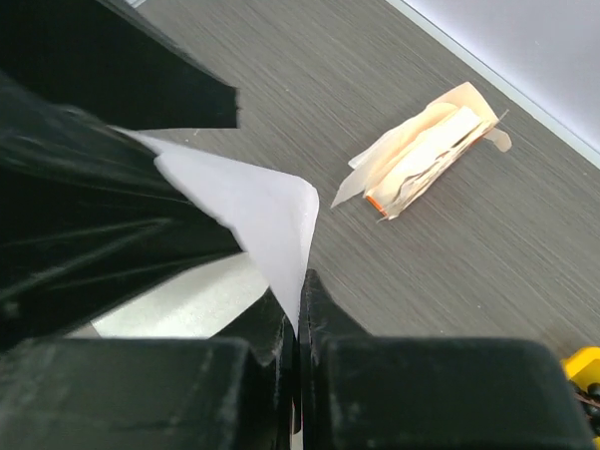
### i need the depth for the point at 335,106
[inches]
about 22.2 in

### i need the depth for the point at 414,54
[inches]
about 23.1 in

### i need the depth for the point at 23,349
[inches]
about 1.4 in

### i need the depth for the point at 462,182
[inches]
about 20.7 in

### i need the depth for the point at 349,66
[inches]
about 22.9 in

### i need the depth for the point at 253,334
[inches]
about 3.2 in

